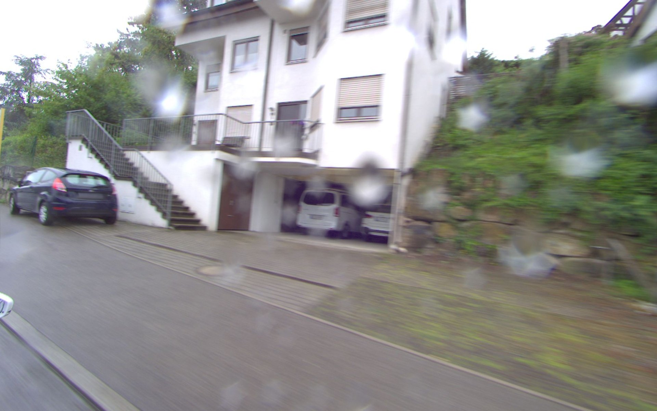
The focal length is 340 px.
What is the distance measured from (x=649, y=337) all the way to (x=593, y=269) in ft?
11.2

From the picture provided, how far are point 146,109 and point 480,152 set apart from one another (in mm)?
16232

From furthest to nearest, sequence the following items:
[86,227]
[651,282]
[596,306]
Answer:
1. [86,227]
2. [651,282]
3. [596,306]

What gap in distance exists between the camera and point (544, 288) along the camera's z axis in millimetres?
6777

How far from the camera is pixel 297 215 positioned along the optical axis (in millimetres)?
15847

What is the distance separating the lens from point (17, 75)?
42.4m

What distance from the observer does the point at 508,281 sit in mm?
7177

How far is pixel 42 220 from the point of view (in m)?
8.54

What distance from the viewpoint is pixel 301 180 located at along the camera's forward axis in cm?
1493

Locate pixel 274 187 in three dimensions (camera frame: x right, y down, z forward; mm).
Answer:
(-2230, -1076, 13698)

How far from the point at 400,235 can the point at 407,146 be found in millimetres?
2431

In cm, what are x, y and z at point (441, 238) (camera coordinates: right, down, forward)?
(297, 60, 902)

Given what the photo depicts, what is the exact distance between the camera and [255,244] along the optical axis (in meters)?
9.29

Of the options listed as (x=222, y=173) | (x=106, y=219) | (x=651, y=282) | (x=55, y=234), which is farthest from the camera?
(x=222, y=173)

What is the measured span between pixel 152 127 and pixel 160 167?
7.29 metres

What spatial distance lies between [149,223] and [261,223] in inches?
160

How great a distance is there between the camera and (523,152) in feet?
30.7

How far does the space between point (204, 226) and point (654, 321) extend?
10461 mm

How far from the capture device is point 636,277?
7.02 m

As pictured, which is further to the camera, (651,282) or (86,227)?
(86,227)

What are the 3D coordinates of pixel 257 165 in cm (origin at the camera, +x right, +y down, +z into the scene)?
(-252, -165, 1179)

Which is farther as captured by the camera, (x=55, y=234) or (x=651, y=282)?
(x=55, y=234)

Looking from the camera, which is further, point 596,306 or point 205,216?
point 205,216
